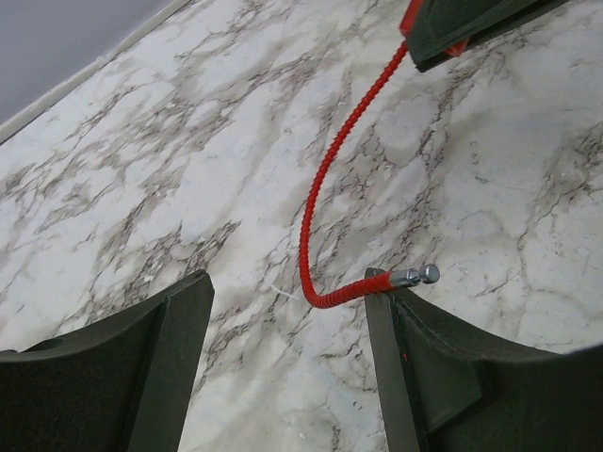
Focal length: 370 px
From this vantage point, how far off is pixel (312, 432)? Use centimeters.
~23.7 cm
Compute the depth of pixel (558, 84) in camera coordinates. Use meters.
~0.314 m
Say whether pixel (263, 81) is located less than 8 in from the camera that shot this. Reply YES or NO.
NO
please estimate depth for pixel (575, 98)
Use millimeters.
~304 mm
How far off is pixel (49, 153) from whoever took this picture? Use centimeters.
~42.0 cm
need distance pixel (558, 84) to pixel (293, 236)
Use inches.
~10.3 in
